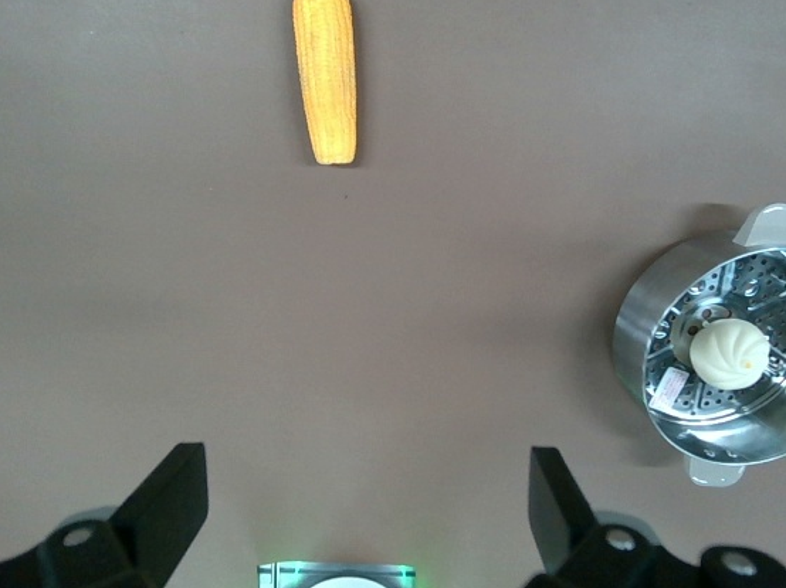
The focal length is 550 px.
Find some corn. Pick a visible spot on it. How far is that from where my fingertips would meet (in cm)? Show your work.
Where the fingertips would meet: at (373, 459), depth ≈ 16.4 cm
Corn: at (322, 10), depth ≈ 46.6 cm
Forward = object depth - fingertip depth = 46.6 - 16.4 = 30.2 cm
Right of the fingertips ≈ -6.3 cm
Down from the fingertips ≈ -27.3 cm
Total distance = √(forward² + right² + down²) = √(30.2² + (-6.3)² + (-27.3)²) = 41.2 cm
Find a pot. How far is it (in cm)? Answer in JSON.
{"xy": [761, 275], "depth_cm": 59.7}
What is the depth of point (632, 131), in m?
0.552
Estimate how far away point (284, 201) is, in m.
0.556
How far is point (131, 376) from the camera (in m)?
0.603
